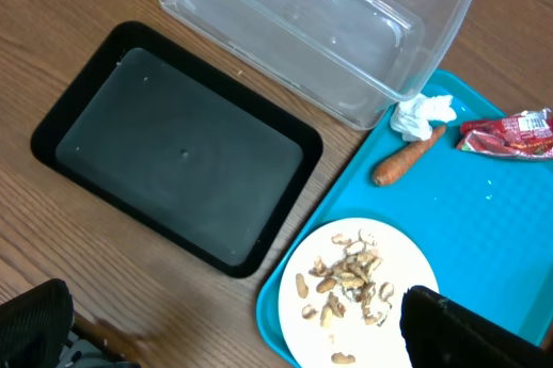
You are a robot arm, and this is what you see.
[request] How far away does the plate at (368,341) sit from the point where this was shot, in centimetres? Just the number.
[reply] 38.3
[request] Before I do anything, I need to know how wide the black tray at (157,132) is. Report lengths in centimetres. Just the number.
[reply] 19.3
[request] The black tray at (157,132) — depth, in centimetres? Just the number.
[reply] 39.9
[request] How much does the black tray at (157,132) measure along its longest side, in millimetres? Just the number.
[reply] 276
